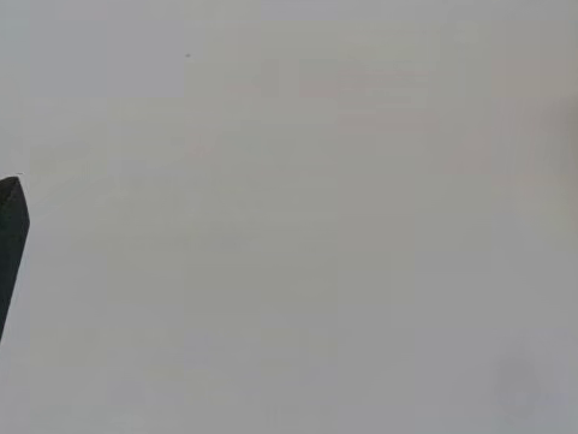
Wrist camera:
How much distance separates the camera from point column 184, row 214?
About 16.0 inches.
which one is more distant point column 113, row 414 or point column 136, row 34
Looks like point column 136, row 34.
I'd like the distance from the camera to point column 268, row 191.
16.4 inches, roughly.
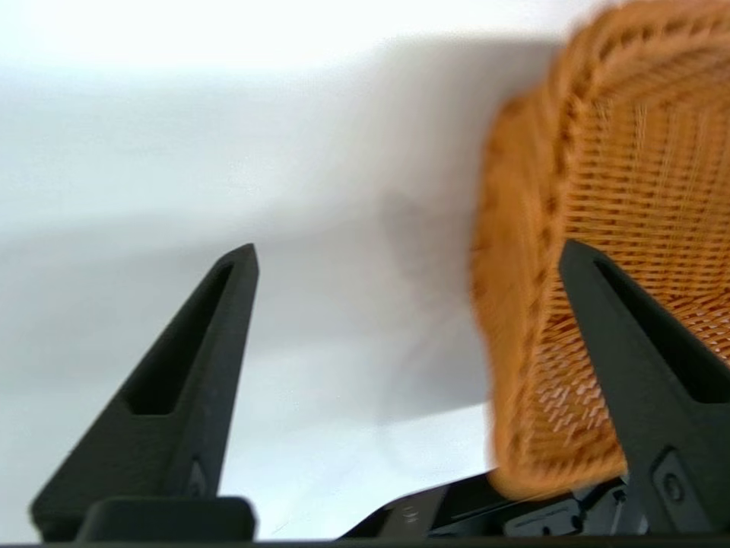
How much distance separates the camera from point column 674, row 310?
About 11.6 inches.
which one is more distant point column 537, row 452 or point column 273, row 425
Looks like point column 273, row 425.
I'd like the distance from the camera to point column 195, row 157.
8.1 inches, roughly.
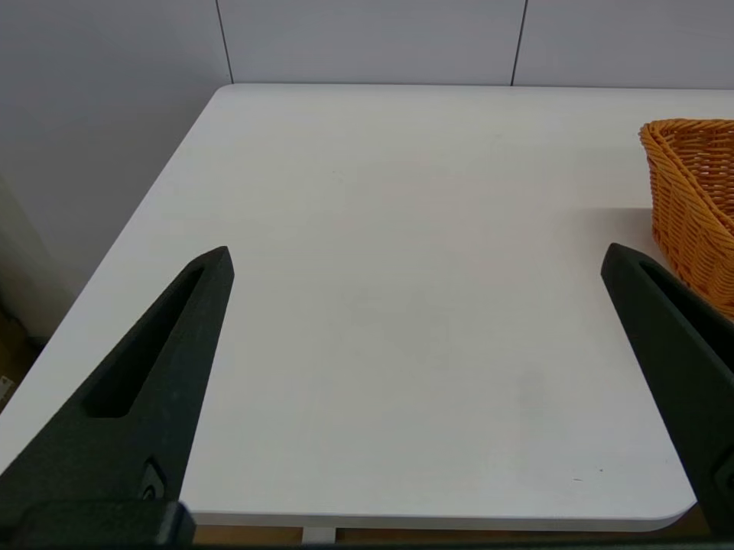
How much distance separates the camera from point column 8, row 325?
About 43.6 inches.
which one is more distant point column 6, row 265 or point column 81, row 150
Looks like point column 6, row 265.
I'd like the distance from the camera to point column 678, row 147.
16.5 inches, roughly.
